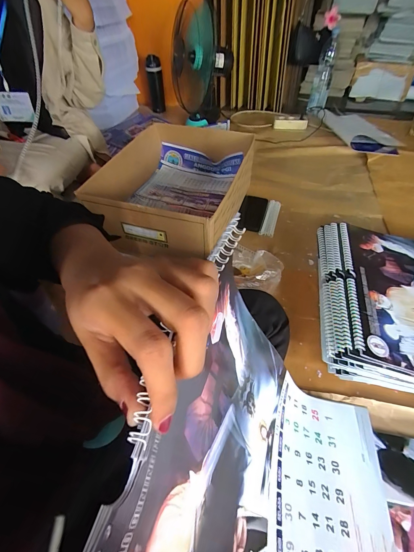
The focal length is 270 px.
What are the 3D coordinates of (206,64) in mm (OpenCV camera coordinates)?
(-1, -956, 1244)

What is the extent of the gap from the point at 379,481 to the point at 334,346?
0.687 feet

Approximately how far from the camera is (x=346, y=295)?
1.854ft

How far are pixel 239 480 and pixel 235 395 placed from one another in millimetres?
91

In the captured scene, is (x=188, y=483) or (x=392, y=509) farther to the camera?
(x=392, y=509)

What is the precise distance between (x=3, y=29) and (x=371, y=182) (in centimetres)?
122.8

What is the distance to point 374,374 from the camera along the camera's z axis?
497mm

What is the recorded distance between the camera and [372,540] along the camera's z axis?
38.1cm

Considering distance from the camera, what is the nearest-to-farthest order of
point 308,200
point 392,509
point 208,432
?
point 208,432
point 392,509
point 308,200

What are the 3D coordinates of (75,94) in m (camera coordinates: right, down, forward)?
(-0.434, -0.597, 0.908)

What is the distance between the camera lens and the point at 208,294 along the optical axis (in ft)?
0.479

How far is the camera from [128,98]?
137.8 centimetres

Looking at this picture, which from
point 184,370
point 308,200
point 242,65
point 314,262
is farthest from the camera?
point 242,65

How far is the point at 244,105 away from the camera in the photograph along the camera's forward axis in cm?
153.6

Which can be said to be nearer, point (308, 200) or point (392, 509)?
point (392, 509)

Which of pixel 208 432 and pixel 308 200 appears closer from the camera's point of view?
pixel 208 432

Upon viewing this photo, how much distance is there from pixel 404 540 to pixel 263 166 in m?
1.066

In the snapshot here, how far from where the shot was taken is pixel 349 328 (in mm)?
520

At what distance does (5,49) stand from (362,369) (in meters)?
1.188

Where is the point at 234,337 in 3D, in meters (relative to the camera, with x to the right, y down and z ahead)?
(0.030, 0.068, 0.301)

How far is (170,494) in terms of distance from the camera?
18.7cm

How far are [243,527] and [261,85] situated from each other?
167.7 cm

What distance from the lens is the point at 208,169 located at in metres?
0.970
